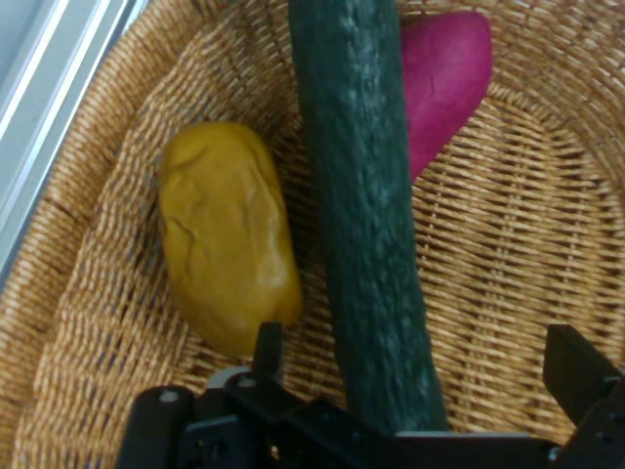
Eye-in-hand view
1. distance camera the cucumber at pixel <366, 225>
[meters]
roughly 0.195 m
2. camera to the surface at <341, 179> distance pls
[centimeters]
roughly 19.5 cm
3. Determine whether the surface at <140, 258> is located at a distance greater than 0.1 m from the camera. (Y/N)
Y
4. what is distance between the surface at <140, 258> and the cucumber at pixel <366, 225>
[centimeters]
roughly 11.5 cm
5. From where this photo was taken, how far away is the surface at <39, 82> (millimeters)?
roughly 304 mm
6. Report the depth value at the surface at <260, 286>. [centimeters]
roughly 21.9 cm
